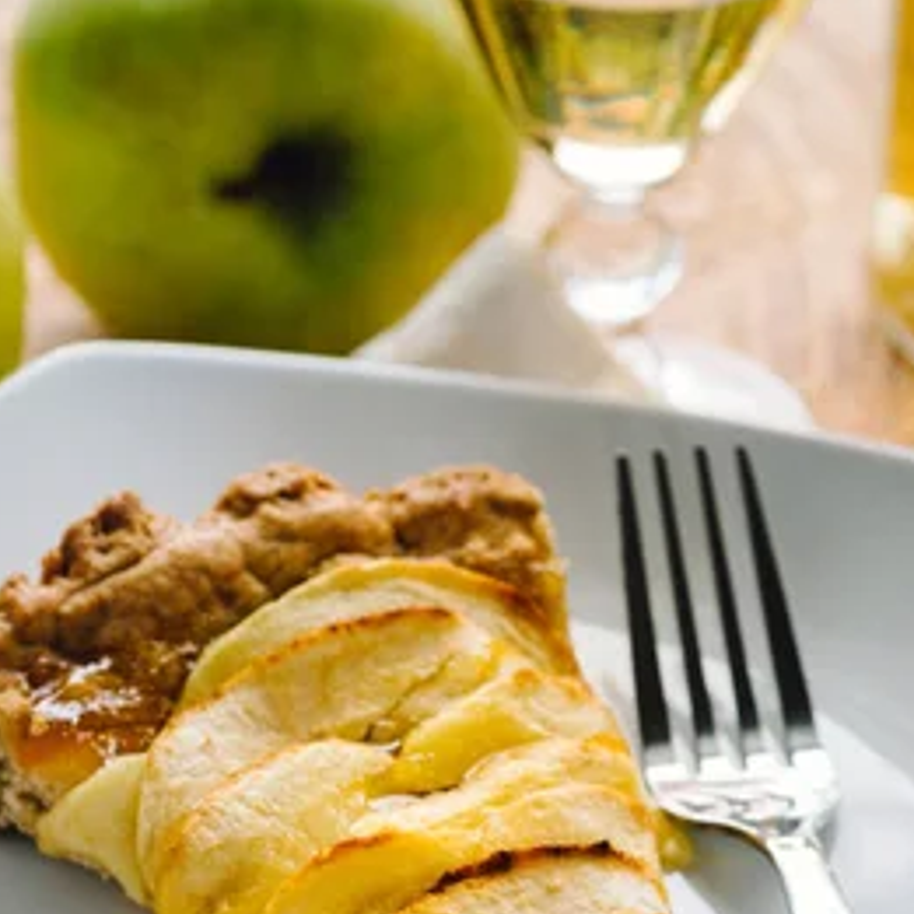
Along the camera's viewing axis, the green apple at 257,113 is 554mm out.
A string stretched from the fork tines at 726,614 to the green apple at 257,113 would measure 126mm.
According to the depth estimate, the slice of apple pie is 418mm from the camera.
